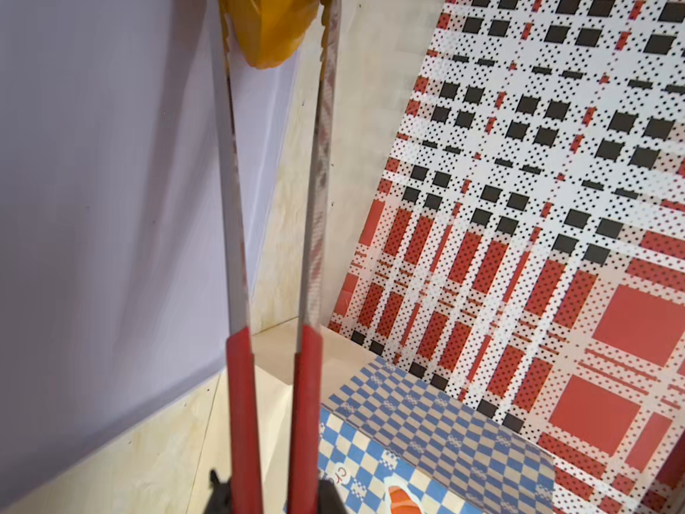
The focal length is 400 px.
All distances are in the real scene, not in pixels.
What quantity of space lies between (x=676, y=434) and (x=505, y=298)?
22.0 centimetres

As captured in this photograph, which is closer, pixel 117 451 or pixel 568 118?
pixel 117 451

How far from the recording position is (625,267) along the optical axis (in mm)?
535

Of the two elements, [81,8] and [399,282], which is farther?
[399,282]

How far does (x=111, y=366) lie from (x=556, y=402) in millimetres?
538

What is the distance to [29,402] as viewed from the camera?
0.18m

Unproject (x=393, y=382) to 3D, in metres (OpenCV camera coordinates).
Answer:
(0.048, 0.119, 0.411)

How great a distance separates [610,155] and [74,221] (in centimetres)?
58.0

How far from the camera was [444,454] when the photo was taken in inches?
13.02

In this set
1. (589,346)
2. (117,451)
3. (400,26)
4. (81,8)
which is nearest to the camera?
(81,8)

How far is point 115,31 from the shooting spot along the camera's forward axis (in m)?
0.17

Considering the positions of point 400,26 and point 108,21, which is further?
point 400,26

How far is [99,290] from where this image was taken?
0.20 meters

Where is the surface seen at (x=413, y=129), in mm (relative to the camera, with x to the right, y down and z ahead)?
(97, -174, 633)

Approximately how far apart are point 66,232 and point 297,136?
21.1 cm

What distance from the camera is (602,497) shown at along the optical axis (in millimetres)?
531

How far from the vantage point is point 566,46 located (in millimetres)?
564

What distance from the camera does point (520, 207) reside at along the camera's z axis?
57.9 cm

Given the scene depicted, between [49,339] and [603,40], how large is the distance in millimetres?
643

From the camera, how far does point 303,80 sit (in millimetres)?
324

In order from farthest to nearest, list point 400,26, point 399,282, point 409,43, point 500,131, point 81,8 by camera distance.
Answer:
point 399,282 > point 500,131 > point 409,43 > point 400,26 > point 81,8

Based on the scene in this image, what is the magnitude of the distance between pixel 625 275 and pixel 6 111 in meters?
0.61

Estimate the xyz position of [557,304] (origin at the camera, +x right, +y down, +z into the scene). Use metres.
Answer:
(0.263, 0.059, 0.559)
